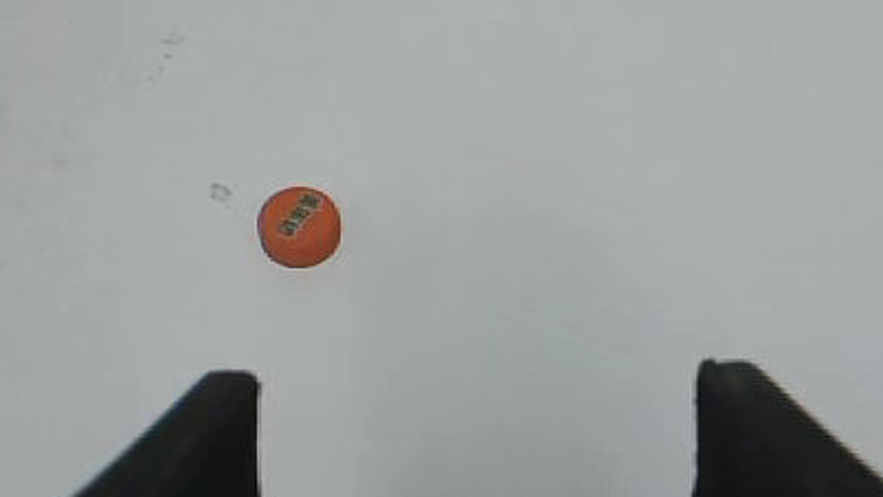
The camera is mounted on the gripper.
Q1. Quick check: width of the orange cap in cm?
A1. about 2.8cm

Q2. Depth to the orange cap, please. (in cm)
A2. about 38.0cm

